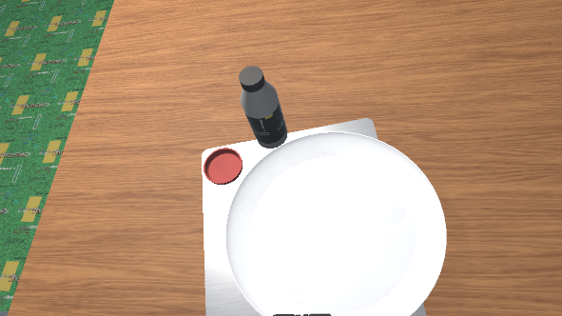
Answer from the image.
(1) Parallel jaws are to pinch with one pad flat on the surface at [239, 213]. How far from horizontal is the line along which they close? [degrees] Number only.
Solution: 65
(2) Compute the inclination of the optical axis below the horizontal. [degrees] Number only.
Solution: 59
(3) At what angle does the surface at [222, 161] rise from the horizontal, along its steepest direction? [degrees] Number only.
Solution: 0
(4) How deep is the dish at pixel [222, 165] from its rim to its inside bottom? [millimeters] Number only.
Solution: 10
